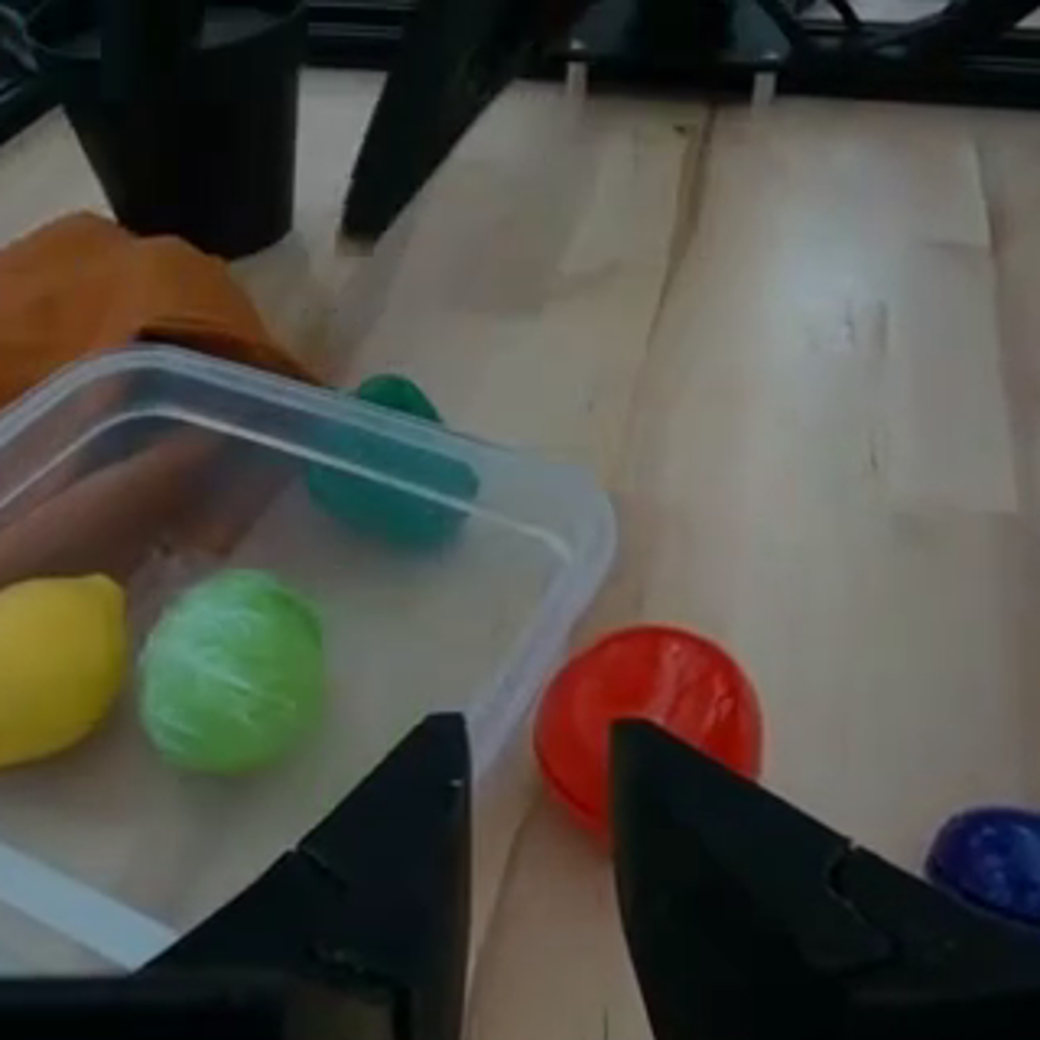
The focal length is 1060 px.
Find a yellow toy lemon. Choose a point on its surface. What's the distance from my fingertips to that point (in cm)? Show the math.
Where the fingertips would meet: at (543, 776), depth ≈ 11.0 cm
Yellow toy lemon: at (37, 648), depth ≈ 26.5 cm
Forward = object depth − fingertip depth = 26.5 − 11.0 = 15.5 cm
Right of the fingertips ≈ -11.3 cm
Down from the fingertips ≈ -0.5 cm
Distance = √(forward² + right² + down²) = √(15.5² + (-11.3)² + (-0.5)²) = 19.2 cm
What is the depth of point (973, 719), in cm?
28.7
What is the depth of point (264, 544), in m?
0.347
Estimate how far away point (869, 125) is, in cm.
57.3
